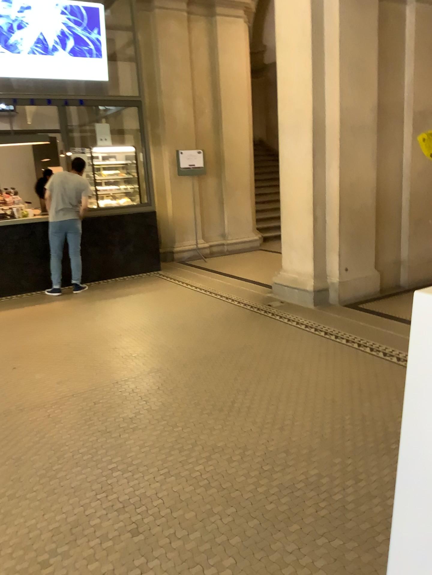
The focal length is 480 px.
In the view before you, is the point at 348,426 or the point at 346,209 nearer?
the point at 348,426

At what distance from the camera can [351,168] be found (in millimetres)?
4746

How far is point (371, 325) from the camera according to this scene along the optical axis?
4238 mm

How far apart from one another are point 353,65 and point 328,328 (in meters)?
2.48

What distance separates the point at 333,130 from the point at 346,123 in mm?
138

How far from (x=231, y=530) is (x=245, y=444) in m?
0.62

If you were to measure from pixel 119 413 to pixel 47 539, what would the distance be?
40.7 inches

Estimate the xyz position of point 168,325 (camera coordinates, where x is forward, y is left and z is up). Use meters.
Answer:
(4.63, 0.46, -0.38)

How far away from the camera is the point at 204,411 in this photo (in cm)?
294

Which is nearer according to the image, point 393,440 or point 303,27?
point 393,440

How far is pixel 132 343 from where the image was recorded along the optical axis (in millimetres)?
4207

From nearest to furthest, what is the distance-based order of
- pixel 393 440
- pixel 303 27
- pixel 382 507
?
pixel 382 507 < pixel 393 440 < pixel 303 27

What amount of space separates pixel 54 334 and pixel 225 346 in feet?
5.62

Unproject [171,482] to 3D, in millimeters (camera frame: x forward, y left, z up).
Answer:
(2279, 217, -933)

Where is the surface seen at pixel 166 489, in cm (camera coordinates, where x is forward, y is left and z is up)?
(223, 23, -95)

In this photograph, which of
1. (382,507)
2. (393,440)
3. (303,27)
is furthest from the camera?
(303,27)

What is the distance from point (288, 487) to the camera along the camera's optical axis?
7.19ft

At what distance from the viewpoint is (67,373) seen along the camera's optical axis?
3.65m

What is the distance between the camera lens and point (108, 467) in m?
2.43

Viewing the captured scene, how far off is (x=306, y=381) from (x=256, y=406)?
471mm

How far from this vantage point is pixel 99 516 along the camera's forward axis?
209cm

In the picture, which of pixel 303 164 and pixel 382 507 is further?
pixel 303 164

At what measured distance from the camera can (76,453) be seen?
2562mm
